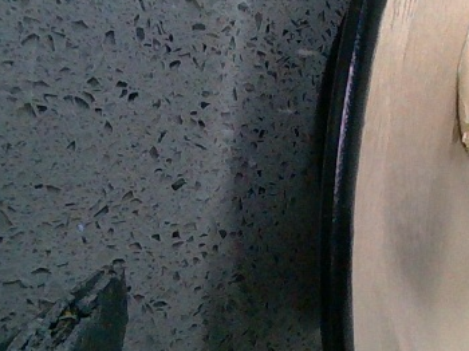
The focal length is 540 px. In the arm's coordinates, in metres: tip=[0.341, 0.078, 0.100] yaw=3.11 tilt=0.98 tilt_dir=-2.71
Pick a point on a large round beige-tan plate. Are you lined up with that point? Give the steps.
Large round beige-tan plate: at (424, 239)
Going straight down, the gripper lands at: (198, 247)
Error right in the picture ≈ 0.069 m
Error up in the picture ≈ -0.008 m
Picture right, in the arm's axes = (cos(yaw), sin(yaw)) = (cos(3.11), sin(3.11)) = (-1.000, 0.032)
Picture up, in the arm's axes = (-sin(yaw), cos(yaw)) = (-0.032, -1.000)
Move = error right × picture right + error up × picture up = 0.069 × (-1.000, 0.032) + (-0.008) × (-0.032, -1.000) = (-0.069, 0.010) m
New position = tip + move = (0.341, 0.078) + (-0.069, 0.010) = (0.272, 0.088) m
Distance to move = √((-0.069)² + 0.010²) = 0.070 m
Lined up (within 0.02 m)? 0.070 ≥ 0.02, so no
